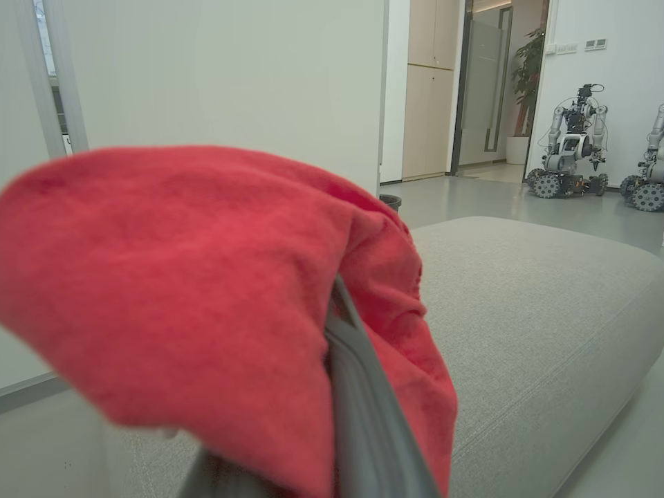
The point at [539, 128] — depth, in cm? 349.9 centimeters
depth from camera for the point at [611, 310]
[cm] 58.9 centimeters
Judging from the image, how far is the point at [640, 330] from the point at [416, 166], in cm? 357.9 centimeters
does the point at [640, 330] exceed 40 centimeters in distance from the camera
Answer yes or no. yes
